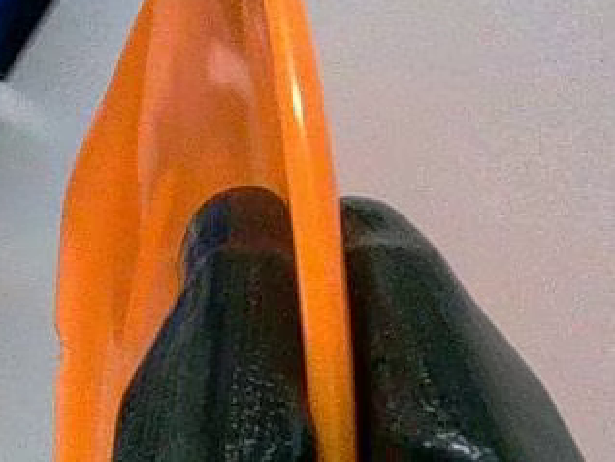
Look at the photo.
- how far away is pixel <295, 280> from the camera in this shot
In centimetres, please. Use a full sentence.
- The z-distance from the camera to pixel <295, 280> is 7.0 centimetres.
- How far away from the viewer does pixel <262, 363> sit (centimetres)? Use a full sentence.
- From the lens, pixel <262, 363> is about 6.3 centimetres away.
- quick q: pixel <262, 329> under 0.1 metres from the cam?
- Yep
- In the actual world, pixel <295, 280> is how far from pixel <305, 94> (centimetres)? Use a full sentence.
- The distance of pixel <295, 280> from pixel <305, 94> is about 1.7 centimetres.
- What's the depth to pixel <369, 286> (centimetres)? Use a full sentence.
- From the lens, pixel <369, 286> is about 7.0 centimetres away.
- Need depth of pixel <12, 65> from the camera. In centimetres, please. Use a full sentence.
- The camera is separated from pixel <12, 65> by 59.6 centimetres.
